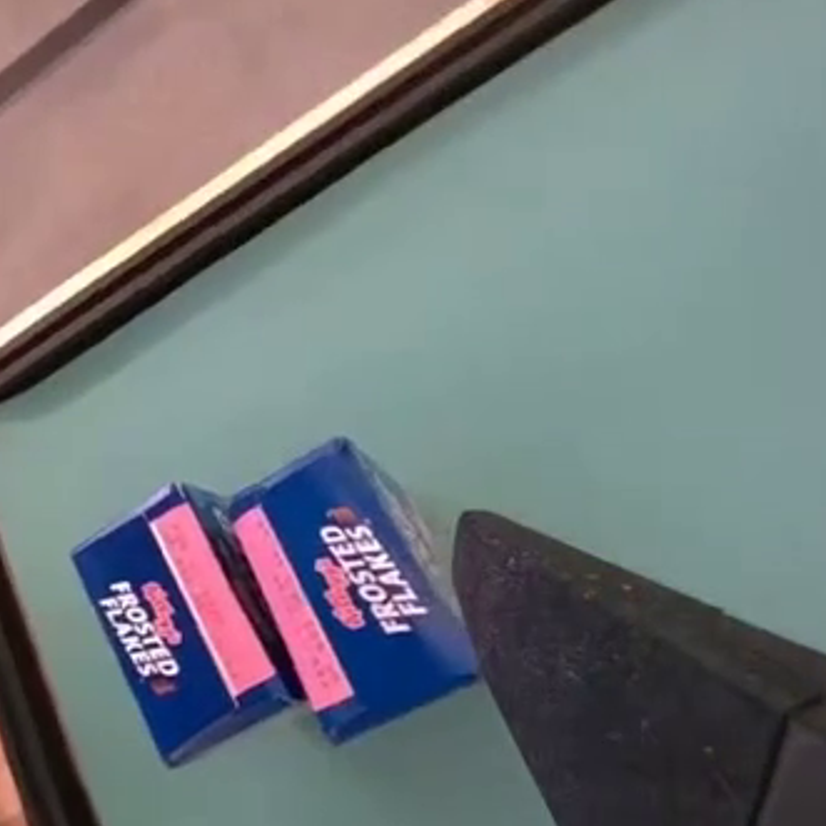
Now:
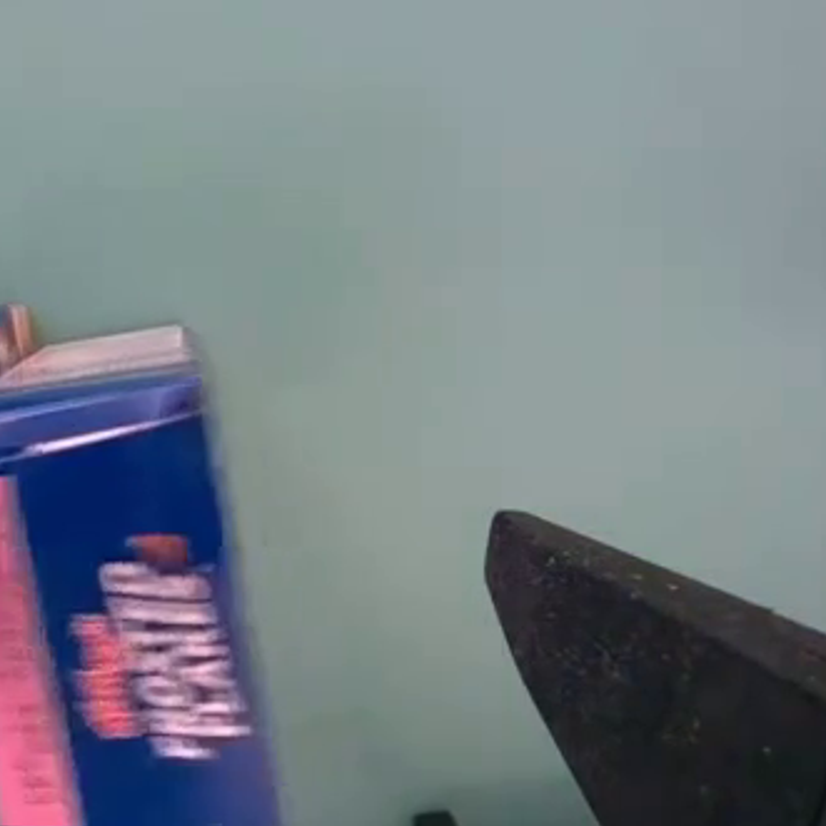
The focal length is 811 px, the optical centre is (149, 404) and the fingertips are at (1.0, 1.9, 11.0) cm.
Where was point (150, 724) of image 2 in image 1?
[375, 614]
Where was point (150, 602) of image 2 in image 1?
[349, 544]
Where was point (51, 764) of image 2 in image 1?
[326, 657]
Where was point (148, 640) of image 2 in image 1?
[355, 564]
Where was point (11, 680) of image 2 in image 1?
[293, 612]
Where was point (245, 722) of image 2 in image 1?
[421, 605]
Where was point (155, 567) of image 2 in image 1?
[345, 525]
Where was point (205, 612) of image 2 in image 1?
[375, 544]
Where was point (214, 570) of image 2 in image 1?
[372, 522]
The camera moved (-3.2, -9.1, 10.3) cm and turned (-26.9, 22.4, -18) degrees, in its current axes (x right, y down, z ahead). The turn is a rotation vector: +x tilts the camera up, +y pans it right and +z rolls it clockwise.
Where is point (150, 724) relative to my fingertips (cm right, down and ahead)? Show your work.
Match in image 1: (375, 614)
Lens distortion: small
With the camera's turn undone = (375, 614) rotated by (26.9, -22.4, 18) degrees = (37, 234)
Parallax in y = 234 - 724 = -490 px
Pixels from centre = 234 - 404 = -170 px
Depth = (focal length * move down - pixels from centre * move ahead) / parallax = (811 * (-9.1) - (-170) * 10.3) / (-490) = (-7380.1 - (-1751)) / (-490) = -5629.1 / (-490) = 11.5 cm
Right of the camera = (x - centre x) * depth / focal length = (150 - 149) * 11.5 / 811 = 0.0 cm
Down from the camera = (y - centre y) * depth / focal length = (724 - 404) * 11.5 / 811 = 4.5 cm
Offset = (right, down, depth) - fingertips = (0.0, 4.5, 11.5) - (1.0, 1.9, 11.0) = (-1.0, 2.6, 0.5) cm
Between the fingers? no
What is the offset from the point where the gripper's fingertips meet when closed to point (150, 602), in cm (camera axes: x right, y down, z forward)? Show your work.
Match in image 1: (349, 544)
Lens distortion: small
With the camera's turn undone = (349, 544) rotated by (26.9, -22.4, 18) degrees = (36, 161)
Parallax in y = 161 - 602 = -441 px
Pixels from centre = 161 - 404 = -243 px
Depth = (focal length * move down - pixels from centre * move ahead) / parallax = (811 * (-9.1) - (-243) * 10.3) / (-441) = (-7380.1 - (-2502.9)) / (-441) = -4877.2 / (-441) = 11.1 cm
Right of the camera = (x - centre x) * depth / focal length = (150 - 149) * 11.1 / 811 = 0.0 cm
Down from the camera = (y - centre y) * depth / focal length = (602 - 404) * 11.1 / 811 = 2.7 cm
Offset = (right, down, depth) - fingertips = (0.0, 2.7, 11.1) - (1.0, 1.9, 11.0) = (-1.0, 0.8, 0.1) cm
Between the fingers? yes
